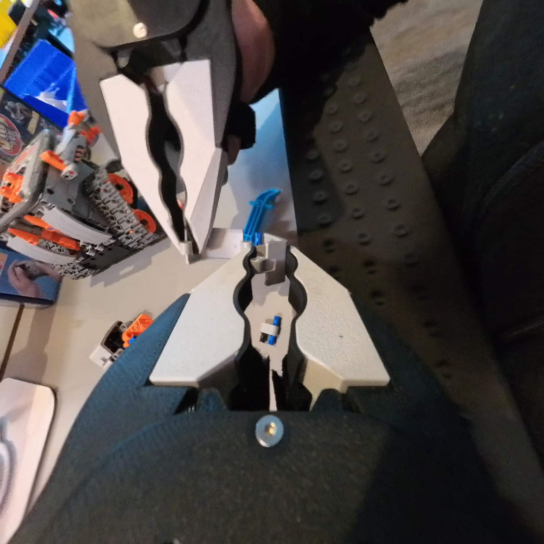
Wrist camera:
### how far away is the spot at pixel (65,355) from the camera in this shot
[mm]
Maybe 305 mm.

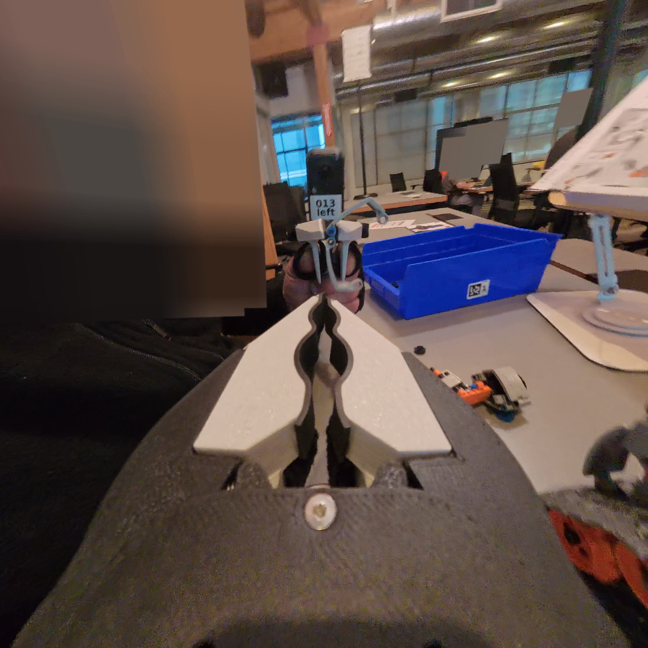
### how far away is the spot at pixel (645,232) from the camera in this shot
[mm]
Maybe 2336 mm.

